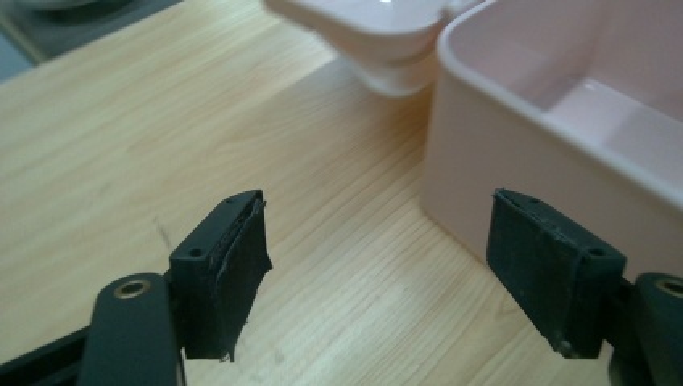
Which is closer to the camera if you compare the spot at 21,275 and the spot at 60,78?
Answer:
the spot at 21,275
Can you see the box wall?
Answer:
yes
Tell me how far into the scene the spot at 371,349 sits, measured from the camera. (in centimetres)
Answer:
approximately 20.2 centimeters
